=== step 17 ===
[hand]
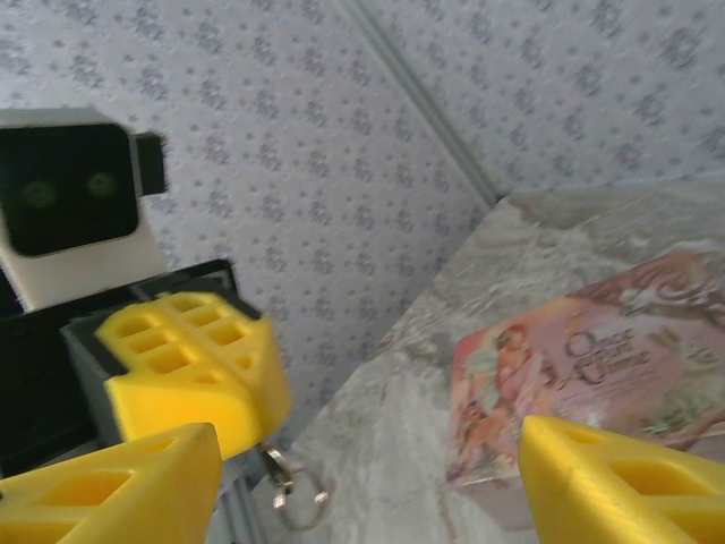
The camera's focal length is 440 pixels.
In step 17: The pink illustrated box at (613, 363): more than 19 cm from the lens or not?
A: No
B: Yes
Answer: B
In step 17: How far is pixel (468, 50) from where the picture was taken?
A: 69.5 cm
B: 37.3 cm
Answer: A
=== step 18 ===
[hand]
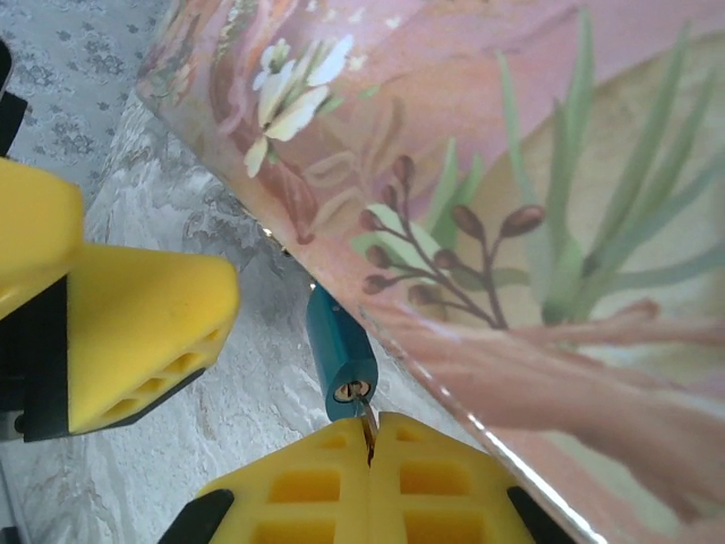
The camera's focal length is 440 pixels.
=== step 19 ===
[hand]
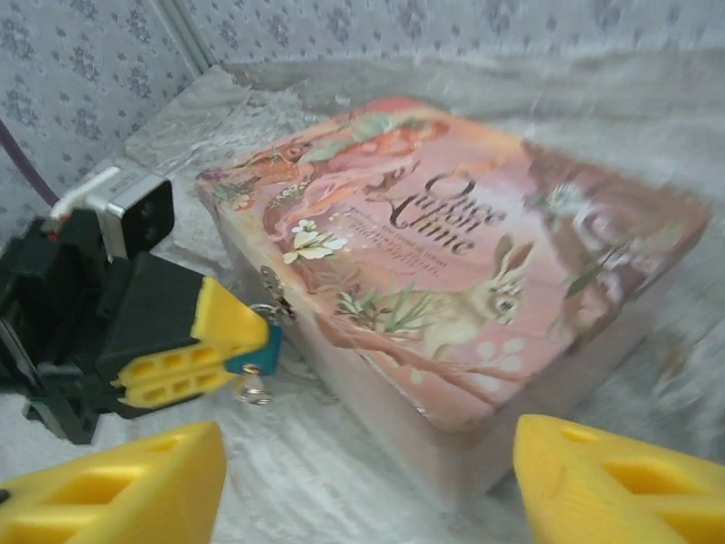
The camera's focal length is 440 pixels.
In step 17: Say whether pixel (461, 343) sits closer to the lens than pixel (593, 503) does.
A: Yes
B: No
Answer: B
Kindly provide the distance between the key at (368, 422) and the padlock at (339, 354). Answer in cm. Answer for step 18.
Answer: 1.5 cm
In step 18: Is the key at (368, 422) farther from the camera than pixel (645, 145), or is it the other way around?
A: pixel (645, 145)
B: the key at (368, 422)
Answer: B
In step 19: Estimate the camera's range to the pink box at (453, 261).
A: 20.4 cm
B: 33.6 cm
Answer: A
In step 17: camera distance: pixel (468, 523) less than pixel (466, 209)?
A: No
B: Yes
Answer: B
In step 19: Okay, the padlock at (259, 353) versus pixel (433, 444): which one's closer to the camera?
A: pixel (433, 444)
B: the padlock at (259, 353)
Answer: A
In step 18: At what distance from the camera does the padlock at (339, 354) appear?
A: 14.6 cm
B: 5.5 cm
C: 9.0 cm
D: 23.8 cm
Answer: C
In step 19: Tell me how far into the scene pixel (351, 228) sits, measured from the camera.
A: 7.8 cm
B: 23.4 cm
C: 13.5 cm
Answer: B
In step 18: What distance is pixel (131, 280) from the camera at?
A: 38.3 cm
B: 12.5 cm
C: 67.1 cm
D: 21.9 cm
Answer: B
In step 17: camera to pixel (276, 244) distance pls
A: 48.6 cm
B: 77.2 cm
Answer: B
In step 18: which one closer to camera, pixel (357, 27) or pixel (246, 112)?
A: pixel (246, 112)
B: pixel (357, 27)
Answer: B
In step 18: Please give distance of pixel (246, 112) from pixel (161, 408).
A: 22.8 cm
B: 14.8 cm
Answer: A
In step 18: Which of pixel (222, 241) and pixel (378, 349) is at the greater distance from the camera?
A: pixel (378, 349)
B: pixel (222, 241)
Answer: B
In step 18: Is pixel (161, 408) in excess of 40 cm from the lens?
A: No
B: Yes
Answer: A
